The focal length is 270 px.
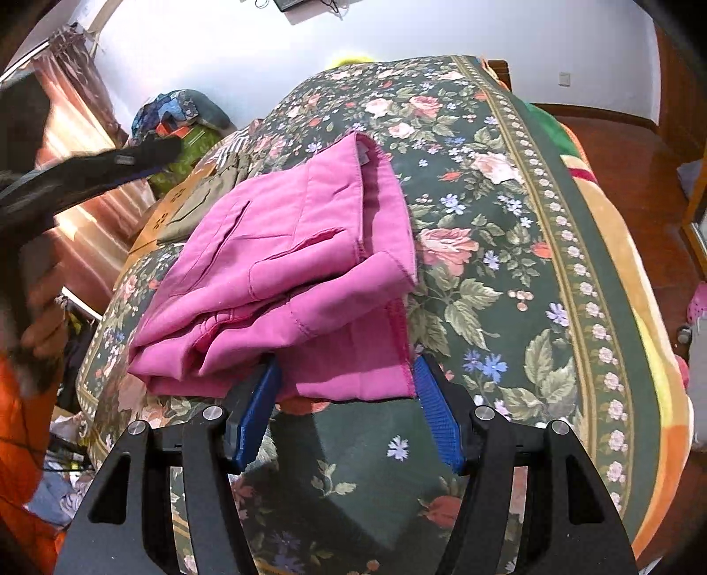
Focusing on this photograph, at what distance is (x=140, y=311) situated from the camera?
349 mm

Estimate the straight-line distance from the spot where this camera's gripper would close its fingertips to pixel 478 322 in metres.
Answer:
0.085

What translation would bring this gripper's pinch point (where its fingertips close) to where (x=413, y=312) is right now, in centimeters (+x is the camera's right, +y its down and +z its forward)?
(3.8, -2.6, 2.5)

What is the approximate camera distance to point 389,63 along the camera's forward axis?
505 millimetres

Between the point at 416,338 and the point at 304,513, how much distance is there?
0.107 metres

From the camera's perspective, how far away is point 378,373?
11.6 centimetres

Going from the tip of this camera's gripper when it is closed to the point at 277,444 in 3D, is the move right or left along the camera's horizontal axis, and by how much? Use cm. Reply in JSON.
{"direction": "left", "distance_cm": 3.2}

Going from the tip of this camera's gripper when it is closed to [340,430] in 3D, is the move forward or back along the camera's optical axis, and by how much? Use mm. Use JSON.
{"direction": "back", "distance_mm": 20}

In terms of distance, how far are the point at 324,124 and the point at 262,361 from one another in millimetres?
390

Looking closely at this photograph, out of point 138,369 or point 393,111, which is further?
point 393,111

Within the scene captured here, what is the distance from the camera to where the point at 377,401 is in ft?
0.380

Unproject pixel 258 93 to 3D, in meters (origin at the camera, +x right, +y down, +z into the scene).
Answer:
(-0.553, -1.263, 1.309)

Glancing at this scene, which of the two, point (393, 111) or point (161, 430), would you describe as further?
point (393, 111)

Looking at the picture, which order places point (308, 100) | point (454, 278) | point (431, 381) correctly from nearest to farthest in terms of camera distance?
1. point (431, 381)
2. point (454, 278)
3. point (308, 100)

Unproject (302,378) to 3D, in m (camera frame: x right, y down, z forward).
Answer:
(-0.020, 0.038, 0.118)

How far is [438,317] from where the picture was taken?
15.4 centimetres

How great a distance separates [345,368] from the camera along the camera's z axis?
11.7cm

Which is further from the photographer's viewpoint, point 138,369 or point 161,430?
point 138,369

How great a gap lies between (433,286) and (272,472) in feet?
0.440

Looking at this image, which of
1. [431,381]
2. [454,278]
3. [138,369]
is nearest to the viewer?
[431,381]

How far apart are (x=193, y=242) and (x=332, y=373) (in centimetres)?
13.3

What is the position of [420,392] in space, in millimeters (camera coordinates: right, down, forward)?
(30, 40, 102)

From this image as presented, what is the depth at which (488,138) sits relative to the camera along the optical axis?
0.266 metres

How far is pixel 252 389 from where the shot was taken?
8.5cm

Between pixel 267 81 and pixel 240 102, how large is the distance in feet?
0.833

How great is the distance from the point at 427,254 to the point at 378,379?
101 mm

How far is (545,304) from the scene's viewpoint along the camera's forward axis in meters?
0.149
